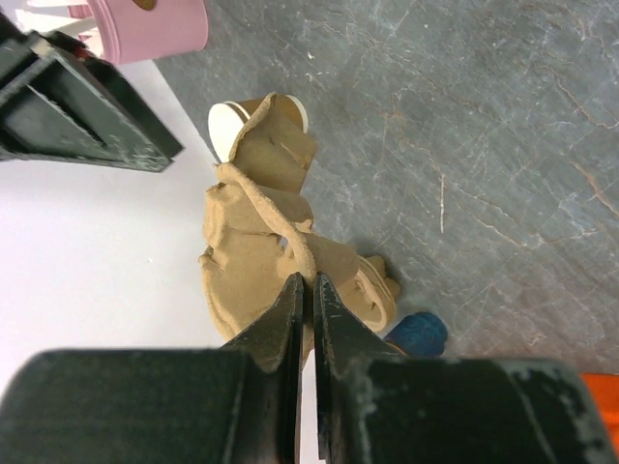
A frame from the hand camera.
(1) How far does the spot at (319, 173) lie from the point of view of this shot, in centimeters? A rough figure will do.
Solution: ~53 centimeters
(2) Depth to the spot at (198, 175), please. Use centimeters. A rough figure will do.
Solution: ~75 centimeters
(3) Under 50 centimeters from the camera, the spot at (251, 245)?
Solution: Yes
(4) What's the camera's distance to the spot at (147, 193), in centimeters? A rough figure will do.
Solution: ~70 centimeters
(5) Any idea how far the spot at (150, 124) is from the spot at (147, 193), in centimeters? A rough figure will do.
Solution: ~44 centimeters
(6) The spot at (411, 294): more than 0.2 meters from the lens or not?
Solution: Yes
